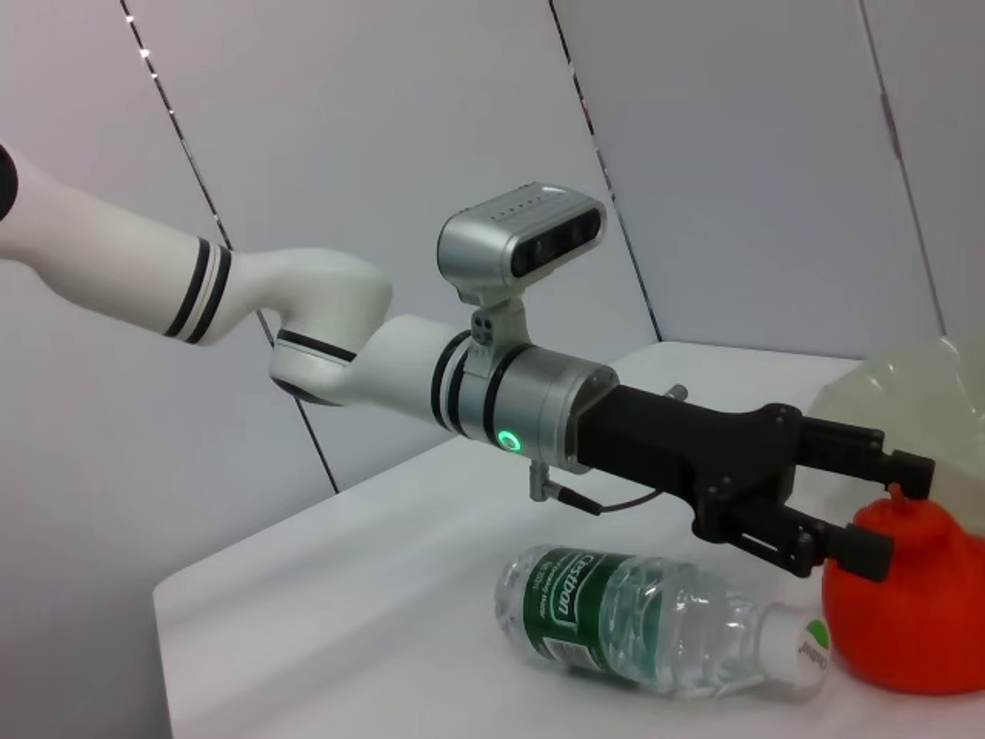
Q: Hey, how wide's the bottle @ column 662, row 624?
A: It measures about 57 mm.
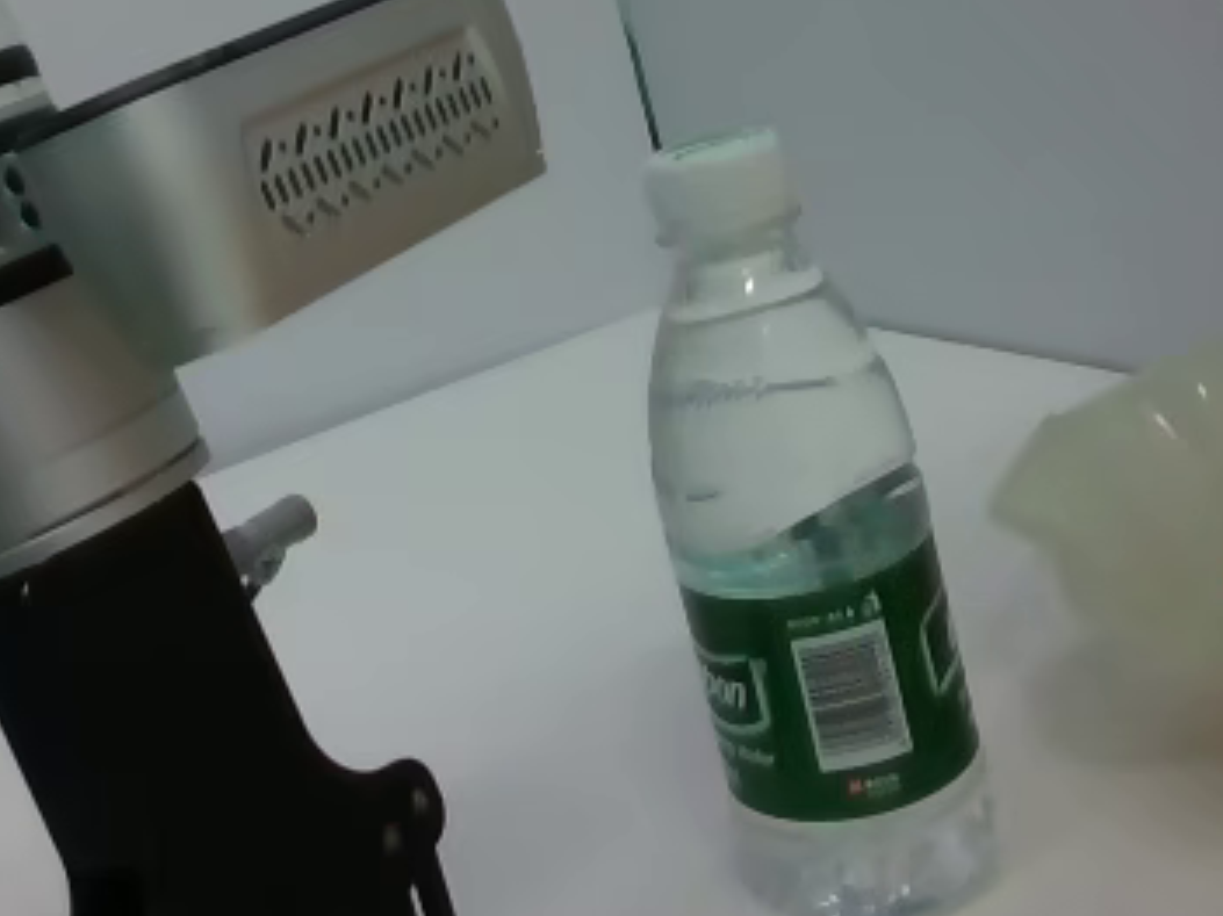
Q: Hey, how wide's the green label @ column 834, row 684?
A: It measures about 57 mm.
